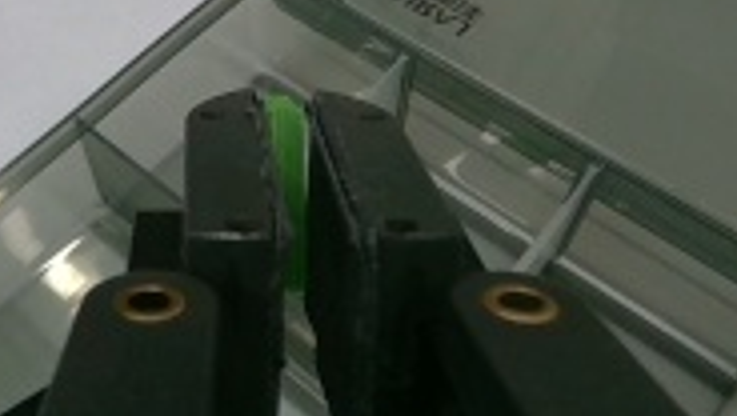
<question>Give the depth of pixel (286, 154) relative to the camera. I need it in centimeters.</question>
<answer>Somewhere near 8.7 centimeters.</answer>
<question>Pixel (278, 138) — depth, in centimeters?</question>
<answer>It's 8.6 centimeters away.</answer>
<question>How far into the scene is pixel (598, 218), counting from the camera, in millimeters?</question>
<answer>Close to 232 millimeters.</answer>
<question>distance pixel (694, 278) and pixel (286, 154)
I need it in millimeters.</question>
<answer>About 165 millimeters apart.</answer>
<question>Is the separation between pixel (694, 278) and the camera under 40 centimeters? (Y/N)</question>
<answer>Y.</answer>
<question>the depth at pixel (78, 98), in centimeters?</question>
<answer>24.5 centimeters, roughly.</answer>
